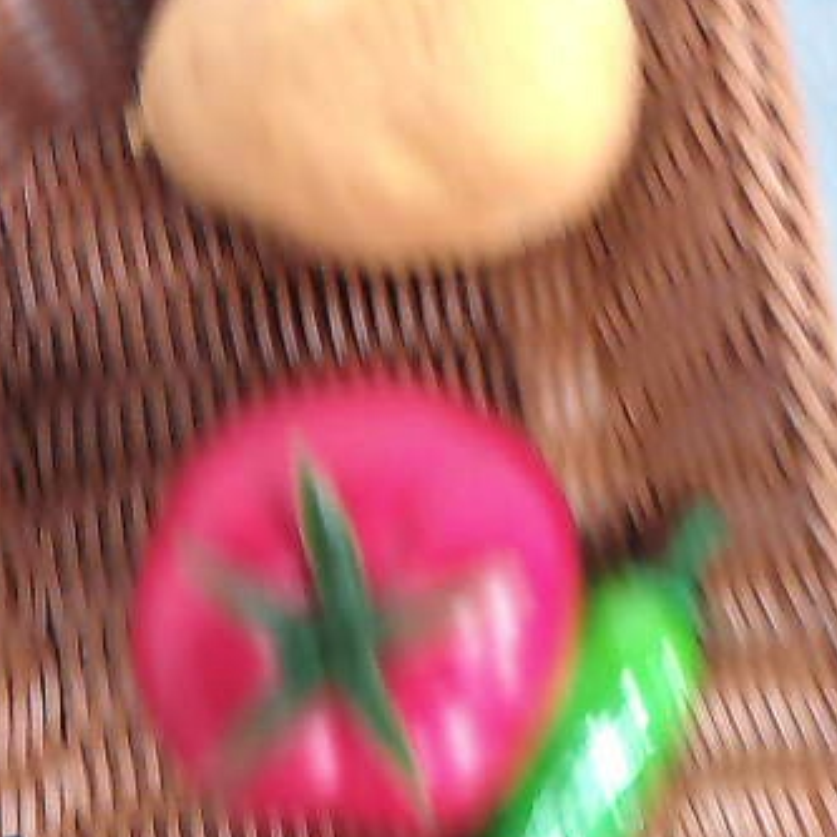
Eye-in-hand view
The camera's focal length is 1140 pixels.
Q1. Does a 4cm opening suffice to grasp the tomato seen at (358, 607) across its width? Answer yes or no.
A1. No

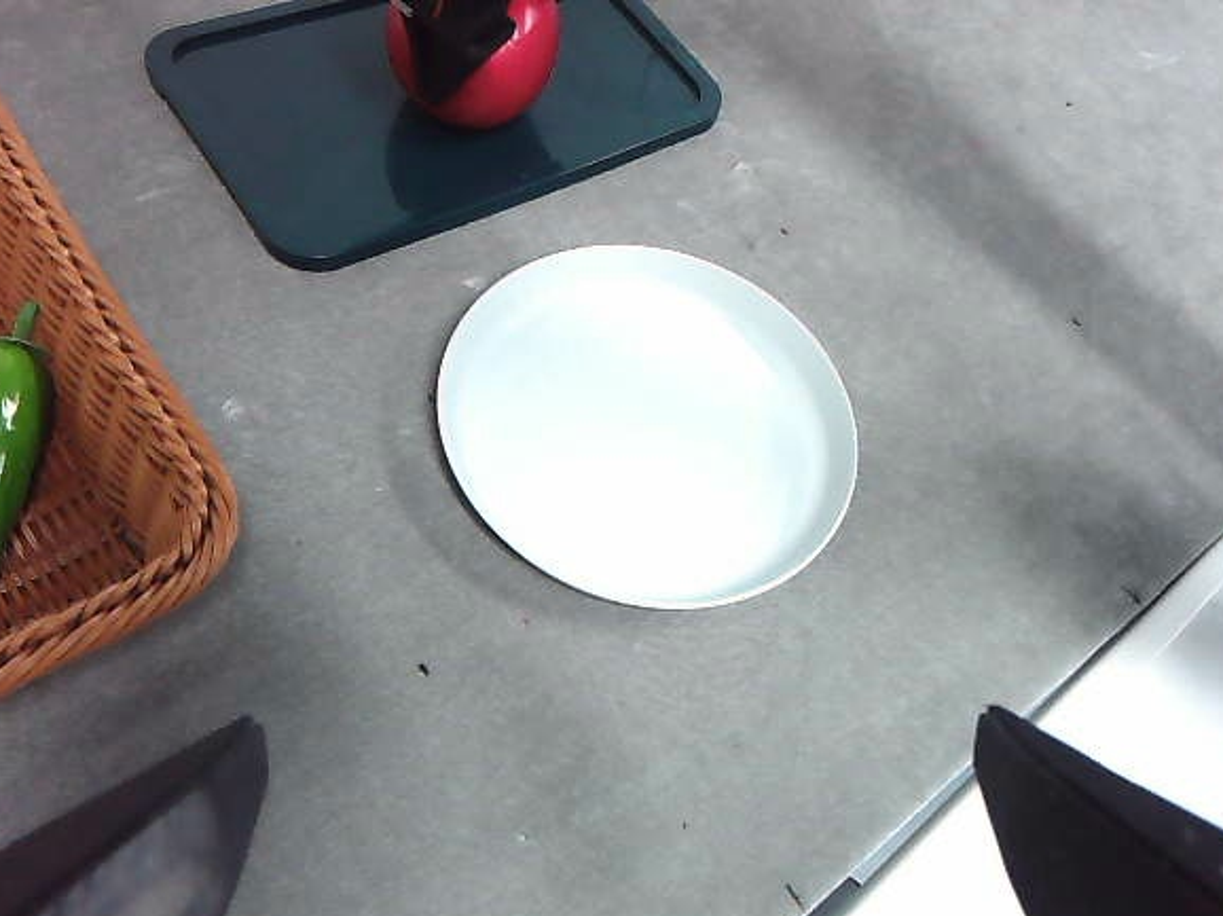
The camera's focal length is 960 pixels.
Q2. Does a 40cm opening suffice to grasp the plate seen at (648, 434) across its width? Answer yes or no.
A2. Yes

